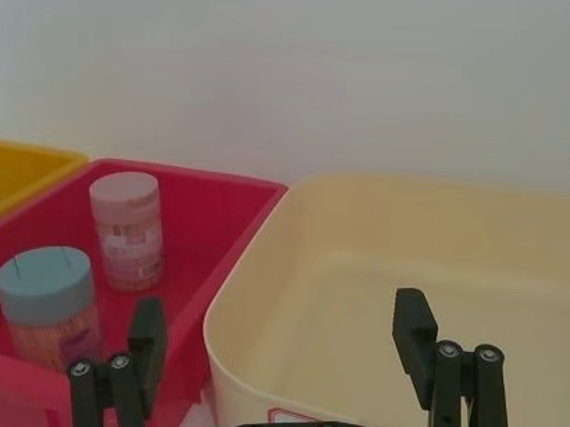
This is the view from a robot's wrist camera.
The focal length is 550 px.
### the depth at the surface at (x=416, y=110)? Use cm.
About 46.2cm.

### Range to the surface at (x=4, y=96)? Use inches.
About 23.3in.

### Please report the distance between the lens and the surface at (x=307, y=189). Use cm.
About 42.4cm.

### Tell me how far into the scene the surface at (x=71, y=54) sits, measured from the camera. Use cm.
About 54.2cm.

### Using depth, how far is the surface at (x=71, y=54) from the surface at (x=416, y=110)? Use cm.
About 34.6cm.

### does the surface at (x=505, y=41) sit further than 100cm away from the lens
No.

